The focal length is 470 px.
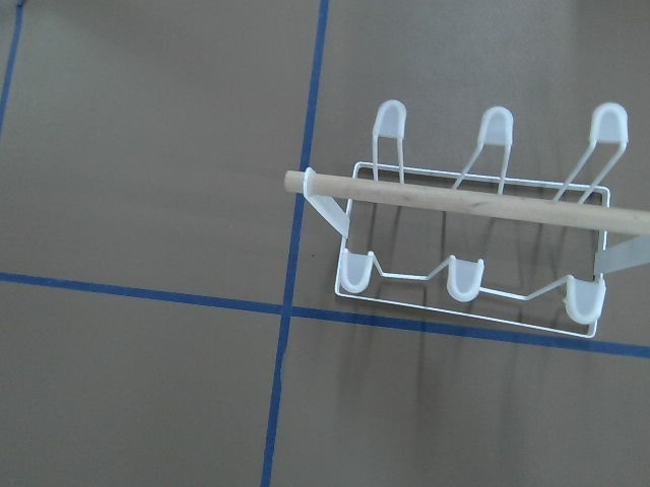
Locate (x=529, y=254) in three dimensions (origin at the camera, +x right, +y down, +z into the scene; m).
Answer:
(0.183, 0.011, 0.423)

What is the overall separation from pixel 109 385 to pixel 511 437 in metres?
0.402

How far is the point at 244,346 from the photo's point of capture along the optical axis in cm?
47.1

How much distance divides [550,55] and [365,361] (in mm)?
339

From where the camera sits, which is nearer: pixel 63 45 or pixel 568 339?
pixel 568 339

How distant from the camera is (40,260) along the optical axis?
0.539m

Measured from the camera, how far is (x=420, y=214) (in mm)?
448

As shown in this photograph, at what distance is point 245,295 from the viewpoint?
478mm

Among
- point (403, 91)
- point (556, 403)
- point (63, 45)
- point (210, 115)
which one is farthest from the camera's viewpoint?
point (63, 45)

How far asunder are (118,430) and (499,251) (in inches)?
16.66

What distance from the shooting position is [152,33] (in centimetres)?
54.5

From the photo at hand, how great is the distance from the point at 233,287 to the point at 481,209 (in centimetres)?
28.9

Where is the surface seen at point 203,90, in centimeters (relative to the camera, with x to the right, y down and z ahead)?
(-13.6, -16.8, 52.1)

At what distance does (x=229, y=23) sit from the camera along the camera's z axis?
0.525 metres

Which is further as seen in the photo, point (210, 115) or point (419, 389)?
point (210, 115)

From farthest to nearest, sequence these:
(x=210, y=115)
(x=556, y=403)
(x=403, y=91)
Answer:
(x=210, y=115) → (x=403, y=91) → (x=556, y=403)

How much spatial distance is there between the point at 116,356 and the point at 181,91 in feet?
0.981

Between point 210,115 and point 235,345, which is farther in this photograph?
point 210,115

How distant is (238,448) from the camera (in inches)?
18.04

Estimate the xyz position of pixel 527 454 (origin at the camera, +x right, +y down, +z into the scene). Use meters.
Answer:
(0.173, 0.183, 0.403)

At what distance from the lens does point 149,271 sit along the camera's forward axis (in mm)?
506

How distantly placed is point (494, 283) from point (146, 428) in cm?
37.4

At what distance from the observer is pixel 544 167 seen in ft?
1.412
